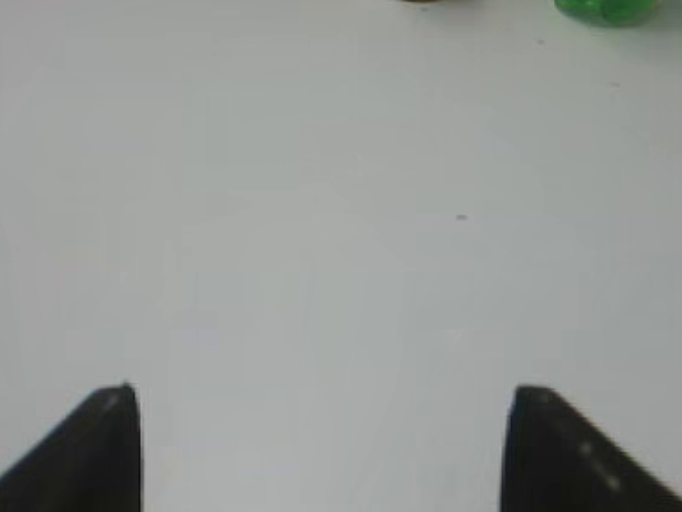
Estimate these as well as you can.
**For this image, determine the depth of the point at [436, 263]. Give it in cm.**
40.9

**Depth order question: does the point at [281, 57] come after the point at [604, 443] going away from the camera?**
Yes

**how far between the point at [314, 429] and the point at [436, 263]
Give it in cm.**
9.8

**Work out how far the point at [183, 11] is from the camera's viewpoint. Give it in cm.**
50.3

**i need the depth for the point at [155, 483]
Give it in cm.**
34.5

